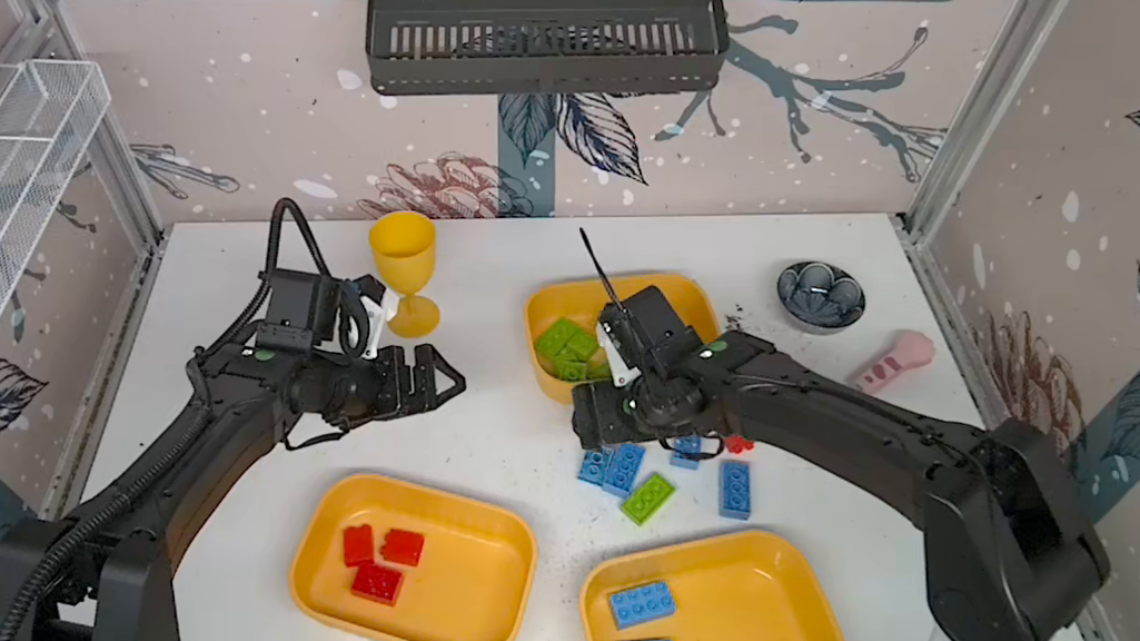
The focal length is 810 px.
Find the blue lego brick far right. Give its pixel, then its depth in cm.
(734, 475), 94.6 cm
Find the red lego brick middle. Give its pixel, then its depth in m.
(402, 546), 0.902 m
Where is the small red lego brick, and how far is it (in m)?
(357, 542), 0.910 m
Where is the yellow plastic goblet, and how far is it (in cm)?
(406, 239), 103.5 cm
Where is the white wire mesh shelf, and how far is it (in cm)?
(30, 144), 90.9 cm
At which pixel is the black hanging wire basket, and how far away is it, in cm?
(424, 38), 97.2 cm
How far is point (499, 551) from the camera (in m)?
0.901
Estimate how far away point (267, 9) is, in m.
1.040
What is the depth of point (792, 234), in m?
1.247
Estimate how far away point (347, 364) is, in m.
0.766
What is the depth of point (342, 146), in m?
1.198
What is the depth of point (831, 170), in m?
1.239
